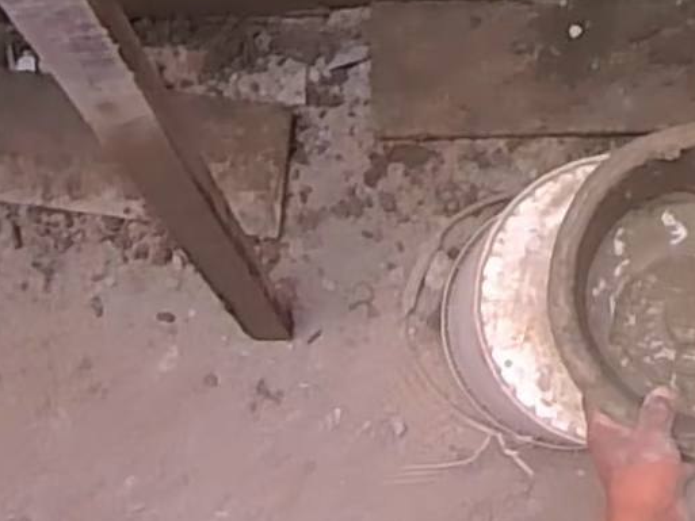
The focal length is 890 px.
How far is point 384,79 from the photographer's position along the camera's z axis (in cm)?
113.1

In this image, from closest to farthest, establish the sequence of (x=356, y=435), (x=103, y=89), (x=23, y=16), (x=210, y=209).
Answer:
(x=23, y=16)
(x=103, y=89)
(x=210, y=209)
(x=356, y=435)

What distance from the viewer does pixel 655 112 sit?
3.637 feet

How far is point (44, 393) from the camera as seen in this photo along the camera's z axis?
1.169 m

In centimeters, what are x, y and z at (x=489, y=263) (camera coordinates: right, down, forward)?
(12.8, 0.3, 79.3)

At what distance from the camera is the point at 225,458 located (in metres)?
1.142

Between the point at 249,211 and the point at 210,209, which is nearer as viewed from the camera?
the point at 210,209

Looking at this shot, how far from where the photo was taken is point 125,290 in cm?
117.7

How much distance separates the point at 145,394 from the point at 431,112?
515 mm

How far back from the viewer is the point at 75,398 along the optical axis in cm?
116.7

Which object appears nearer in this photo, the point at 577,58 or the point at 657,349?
the point at 657,349

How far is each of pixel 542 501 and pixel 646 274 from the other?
1.565ft

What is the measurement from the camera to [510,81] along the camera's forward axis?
1.131 m

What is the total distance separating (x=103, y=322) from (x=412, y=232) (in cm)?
41.7

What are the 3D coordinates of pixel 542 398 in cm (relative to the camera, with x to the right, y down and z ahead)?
(17.4, 12.3, 77.5)

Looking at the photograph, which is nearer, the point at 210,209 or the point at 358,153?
the point at 210,209

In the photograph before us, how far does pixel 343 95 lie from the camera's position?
1.202m

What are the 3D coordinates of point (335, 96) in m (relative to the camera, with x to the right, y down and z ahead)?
(-0.014, -0.216, 1.202)

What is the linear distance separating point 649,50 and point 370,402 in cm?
56.7

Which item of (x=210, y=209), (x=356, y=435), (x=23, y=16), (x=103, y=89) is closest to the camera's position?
(x=23, y=16)

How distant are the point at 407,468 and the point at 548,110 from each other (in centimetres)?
49.0

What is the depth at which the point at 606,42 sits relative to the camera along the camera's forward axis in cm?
112.1

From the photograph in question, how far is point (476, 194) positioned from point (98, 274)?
1.635ft
